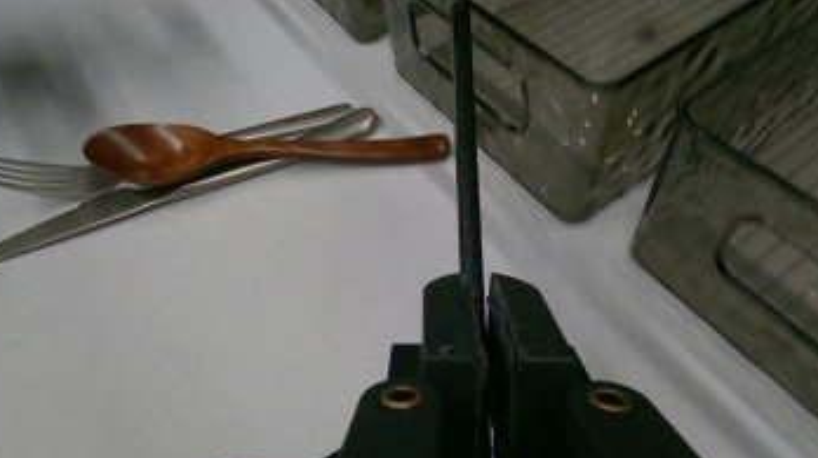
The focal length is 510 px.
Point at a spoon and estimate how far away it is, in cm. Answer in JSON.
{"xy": [153, 153], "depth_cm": 25.5}
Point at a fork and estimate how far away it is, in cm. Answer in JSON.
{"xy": [50, 179], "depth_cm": 28.1}
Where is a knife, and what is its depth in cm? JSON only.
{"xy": [125, 200], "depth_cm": 26.5}
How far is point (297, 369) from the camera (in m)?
0.208
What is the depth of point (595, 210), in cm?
22.6
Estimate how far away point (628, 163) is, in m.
0.213
